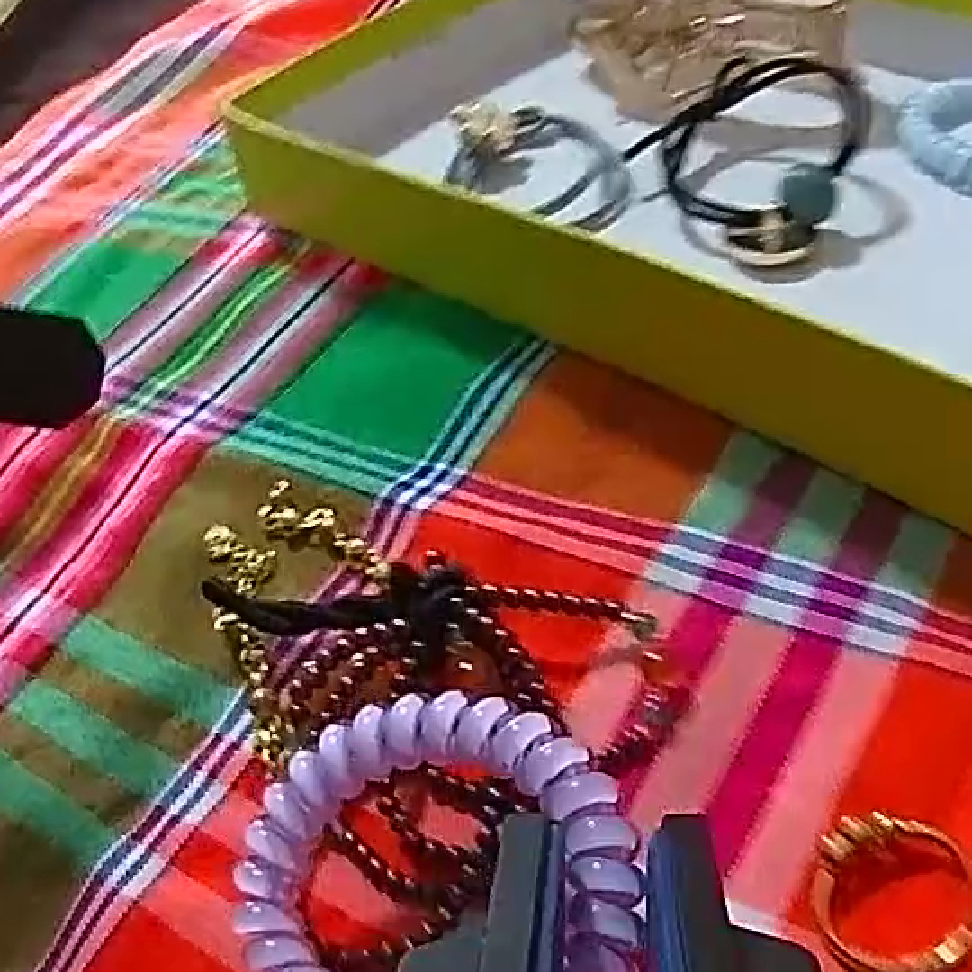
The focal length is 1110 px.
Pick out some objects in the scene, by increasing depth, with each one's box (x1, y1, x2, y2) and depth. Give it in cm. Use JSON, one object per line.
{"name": "black hair tie", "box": [200, 556, 479, 641], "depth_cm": 16.8}
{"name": "black hair tie", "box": [626, 56, 869, 268], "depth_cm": 22.0}

